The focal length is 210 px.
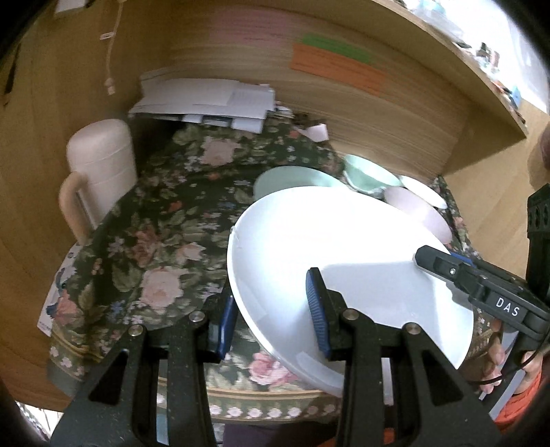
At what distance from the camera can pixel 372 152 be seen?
0.478 m

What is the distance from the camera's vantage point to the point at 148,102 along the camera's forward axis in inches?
9.52

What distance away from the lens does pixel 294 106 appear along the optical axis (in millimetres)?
407

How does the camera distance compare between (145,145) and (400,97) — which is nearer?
(145,145)

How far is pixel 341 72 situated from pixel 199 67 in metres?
0.300

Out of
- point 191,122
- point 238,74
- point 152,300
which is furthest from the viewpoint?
point 238,74

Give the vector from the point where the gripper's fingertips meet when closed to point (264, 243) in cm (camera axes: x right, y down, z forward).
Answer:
(-0.6, -2.1, 0.5)

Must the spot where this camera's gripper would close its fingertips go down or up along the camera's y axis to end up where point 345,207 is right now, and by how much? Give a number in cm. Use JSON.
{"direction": "up", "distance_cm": 4.7}

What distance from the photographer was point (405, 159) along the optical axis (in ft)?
1.586

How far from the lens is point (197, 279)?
20.5 centimetres

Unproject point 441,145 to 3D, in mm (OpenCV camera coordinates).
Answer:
(481, -217, 436)

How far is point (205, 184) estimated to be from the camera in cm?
32.5

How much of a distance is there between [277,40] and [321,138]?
0.228 metres

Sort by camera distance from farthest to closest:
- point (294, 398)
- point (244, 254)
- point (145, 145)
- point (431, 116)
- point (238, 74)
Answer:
point (431, 116) → point (238, 74) → point (145, 145) → point (294, 398) → point (244, 254)

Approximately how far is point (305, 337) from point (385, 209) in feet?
0.489

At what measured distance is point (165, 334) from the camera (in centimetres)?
7.0

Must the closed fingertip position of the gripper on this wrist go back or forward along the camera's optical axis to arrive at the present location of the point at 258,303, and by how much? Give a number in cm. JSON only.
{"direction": "back", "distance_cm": 3.0}

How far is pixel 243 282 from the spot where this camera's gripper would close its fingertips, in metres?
0.029

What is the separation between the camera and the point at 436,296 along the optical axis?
0.129m

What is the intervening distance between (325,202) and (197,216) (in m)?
0.178

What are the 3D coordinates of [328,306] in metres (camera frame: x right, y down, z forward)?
(0.023, 0.036, 0.083)

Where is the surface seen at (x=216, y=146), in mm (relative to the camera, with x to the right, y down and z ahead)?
(-91, -117, 304)

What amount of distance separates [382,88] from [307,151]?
0.252 metres

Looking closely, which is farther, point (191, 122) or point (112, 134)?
point (191, 122)

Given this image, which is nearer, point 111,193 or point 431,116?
point 111,193

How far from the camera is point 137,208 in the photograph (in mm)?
212

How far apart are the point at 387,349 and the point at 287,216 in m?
0.115
